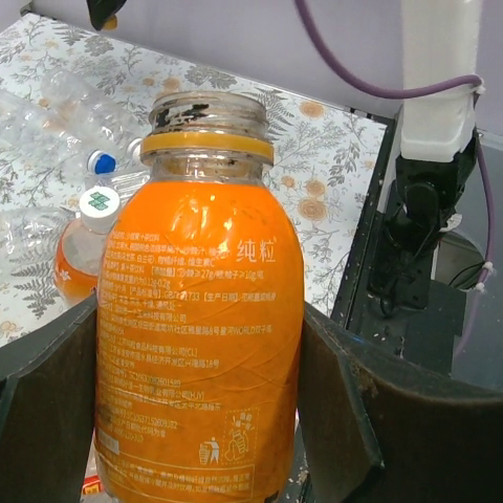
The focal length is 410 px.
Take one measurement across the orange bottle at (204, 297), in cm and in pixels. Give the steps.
Actual span ≈ 5.7 cm
Endpoints: (98, 295), (303, 300)
Span in pixels = √((303 - 98)² + (300 - 295)²) = 205 px
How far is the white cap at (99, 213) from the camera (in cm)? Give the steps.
Actual span ≈ 3.3 cm
Endpoints: (99, 187), (99, 232)
Span in pixels = 232 - 187 = 45 px
Depth = focal length × actual span / span in pixels = 410 × 3.3 / 45 = 30.1 cm
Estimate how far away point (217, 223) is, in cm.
10.4
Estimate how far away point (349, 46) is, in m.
0.659
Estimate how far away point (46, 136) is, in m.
0.609
